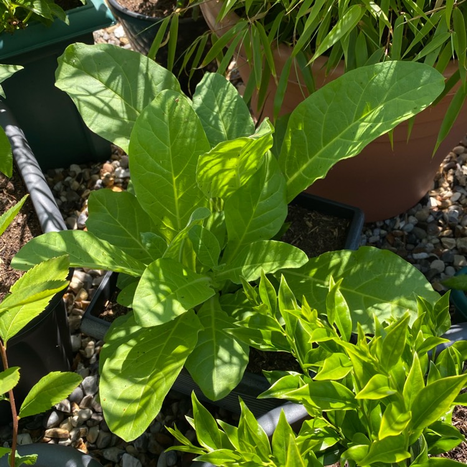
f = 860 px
Measured across, the black plastic pot at 248,380 comes to 10.1 in.
The camera sees the black plastic pot at 248,380 at a depth of 38.4 in.
